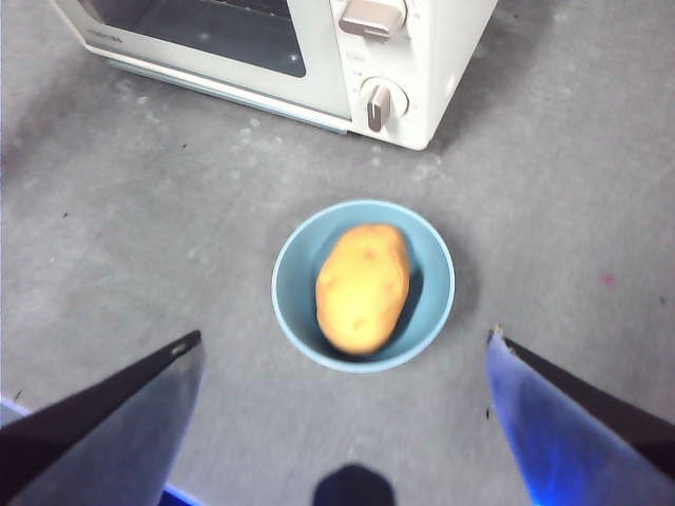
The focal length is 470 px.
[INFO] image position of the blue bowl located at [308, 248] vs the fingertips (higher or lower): higher
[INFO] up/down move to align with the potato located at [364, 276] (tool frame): down by 5.7 centimeters
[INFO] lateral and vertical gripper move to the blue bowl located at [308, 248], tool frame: left by 2.7 centimeters, down by 5.1 centimeters
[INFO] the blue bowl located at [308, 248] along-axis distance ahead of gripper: 20.8 centimeters
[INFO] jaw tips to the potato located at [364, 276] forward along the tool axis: 17.1 centimeters
